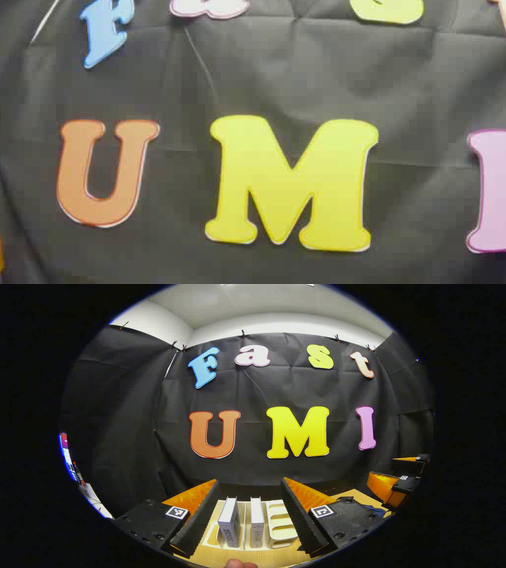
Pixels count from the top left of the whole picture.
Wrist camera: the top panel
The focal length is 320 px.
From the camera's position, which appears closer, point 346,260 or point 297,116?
point 346,260

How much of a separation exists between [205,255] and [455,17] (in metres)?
0.90

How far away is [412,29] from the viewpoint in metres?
0.68

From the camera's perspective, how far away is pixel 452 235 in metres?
0.54

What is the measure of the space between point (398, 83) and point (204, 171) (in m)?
0.48

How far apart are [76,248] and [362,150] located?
732mm

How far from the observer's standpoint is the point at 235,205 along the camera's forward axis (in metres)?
0.67

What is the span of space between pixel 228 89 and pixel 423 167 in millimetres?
465

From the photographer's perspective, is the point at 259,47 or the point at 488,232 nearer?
the point at 488,232

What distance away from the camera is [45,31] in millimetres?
799

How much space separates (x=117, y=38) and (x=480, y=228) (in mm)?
1044

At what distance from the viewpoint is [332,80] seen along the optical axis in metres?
0.69

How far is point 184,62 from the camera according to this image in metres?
0.78

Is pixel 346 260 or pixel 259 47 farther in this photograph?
pixel 259 47

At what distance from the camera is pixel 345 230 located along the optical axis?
0.60 meters

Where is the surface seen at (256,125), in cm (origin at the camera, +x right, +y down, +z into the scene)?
(0.7, -4.1, 69.5)

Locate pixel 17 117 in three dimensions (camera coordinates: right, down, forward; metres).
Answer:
(-0.678, -0.125, 0.752)

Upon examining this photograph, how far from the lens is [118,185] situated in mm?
732

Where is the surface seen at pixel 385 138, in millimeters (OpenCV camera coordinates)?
(272, -17, 631)

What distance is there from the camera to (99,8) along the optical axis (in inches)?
33.34

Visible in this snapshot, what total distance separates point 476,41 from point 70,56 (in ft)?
3.52
